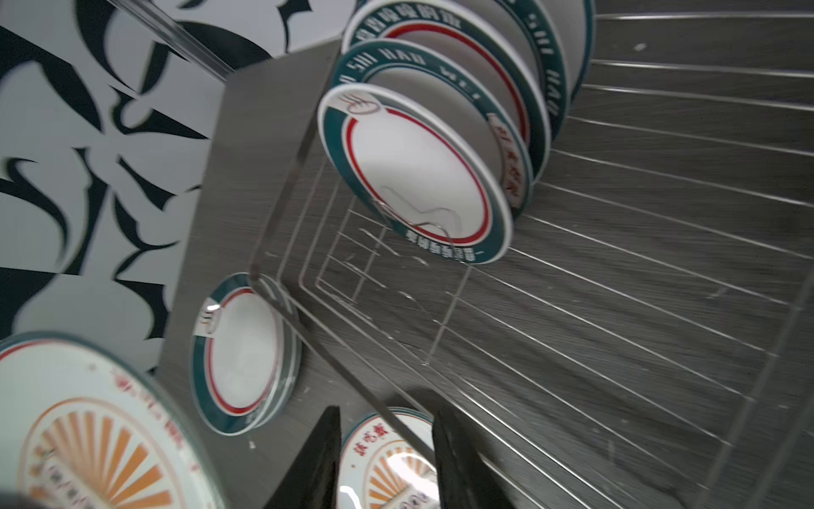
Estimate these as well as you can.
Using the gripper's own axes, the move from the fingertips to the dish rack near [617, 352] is 18.8 centimeters right, 8.2 centimeters down and 11.1 centimeters forward.
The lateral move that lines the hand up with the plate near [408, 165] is 1.8 centimeters right.
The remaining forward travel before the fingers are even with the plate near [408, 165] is 17.5 centimeters.
